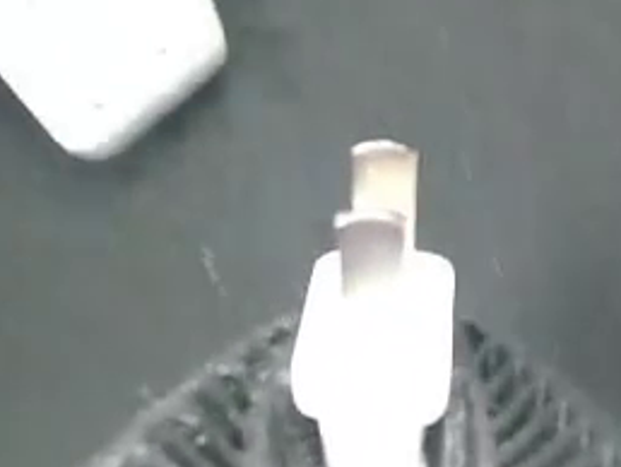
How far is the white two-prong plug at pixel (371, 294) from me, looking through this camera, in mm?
111 millimeters
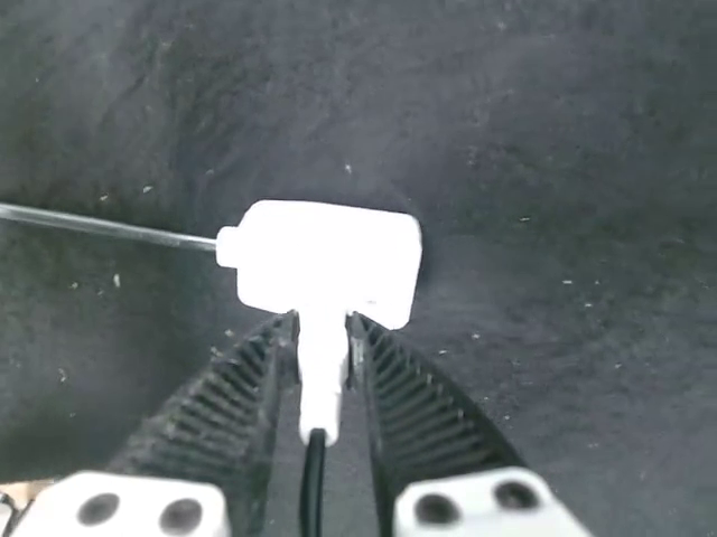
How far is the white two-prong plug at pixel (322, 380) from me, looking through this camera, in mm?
119 millimeters
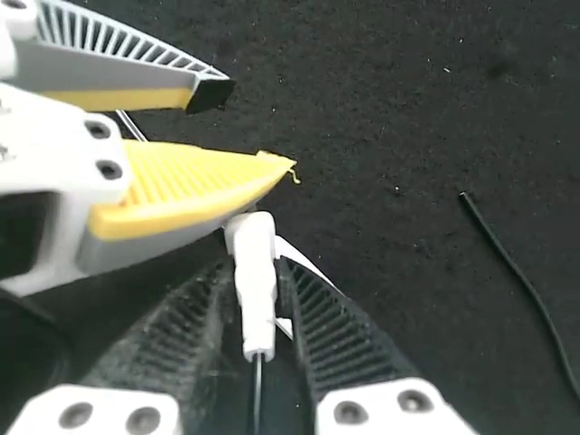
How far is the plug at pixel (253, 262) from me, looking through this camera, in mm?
116 millimeters
